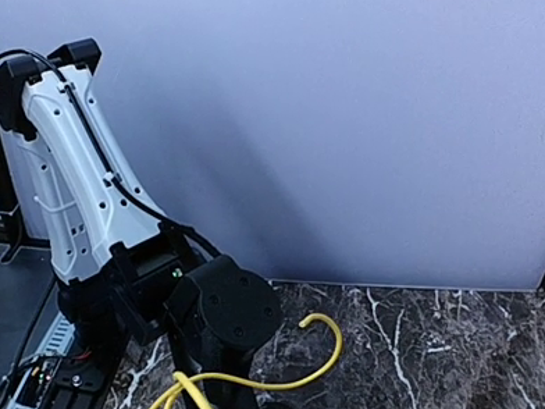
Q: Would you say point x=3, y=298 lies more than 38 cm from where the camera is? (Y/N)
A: Y.
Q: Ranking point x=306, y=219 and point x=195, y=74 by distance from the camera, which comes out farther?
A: Point x=306, y=219.
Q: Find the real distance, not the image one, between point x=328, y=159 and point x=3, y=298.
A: About 57.5 cm.
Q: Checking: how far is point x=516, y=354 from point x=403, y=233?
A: About 26.9 cm.
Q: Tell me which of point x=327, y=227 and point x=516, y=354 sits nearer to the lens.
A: Point x=516, y=354.
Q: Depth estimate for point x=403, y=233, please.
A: About 76.7 cm.
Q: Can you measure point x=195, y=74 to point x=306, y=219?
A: About 28.6 cm.
